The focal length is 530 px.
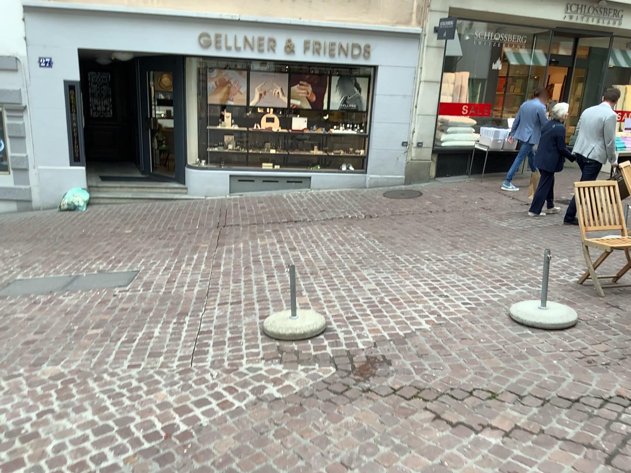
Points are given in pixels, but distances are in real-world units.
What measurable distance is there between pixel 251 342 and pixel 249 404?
81 centimetres

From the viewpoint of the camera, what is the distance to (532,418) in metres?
2.61

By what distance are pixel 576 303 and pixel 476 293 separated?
762 mm

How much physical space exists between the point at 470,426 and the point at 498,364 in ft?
2.37

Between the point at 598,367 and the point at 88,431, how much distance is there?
2859 mm

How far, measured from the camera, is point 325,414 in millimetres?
2701

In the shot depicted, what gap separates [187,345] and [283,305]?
36.2 inches

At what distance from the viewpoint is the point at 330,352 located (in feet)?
11.2

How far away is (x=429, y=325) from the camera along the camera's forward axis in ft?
12.4

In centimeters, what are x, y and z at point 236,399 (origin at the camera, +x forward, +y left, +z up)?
(288, 40, -89)

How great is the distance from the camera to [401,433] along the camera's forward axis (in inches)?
98.8

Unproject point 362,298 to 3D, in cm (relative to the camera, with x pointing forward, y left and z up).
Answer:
(437, -43, -51)

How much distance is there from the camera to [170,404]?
9.39ft

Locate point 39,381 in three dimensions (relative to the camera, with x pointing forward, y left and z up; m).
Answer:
(3.17, 1.63, -0.88)

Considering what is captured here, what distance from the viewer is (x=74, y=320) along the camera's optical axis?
422 cm

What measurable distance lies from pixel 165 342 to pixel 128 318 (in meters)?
0.70

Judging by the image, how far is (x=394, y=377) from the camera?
10.1 ft

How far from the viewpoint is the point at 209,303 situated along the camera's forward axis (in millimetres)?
4438
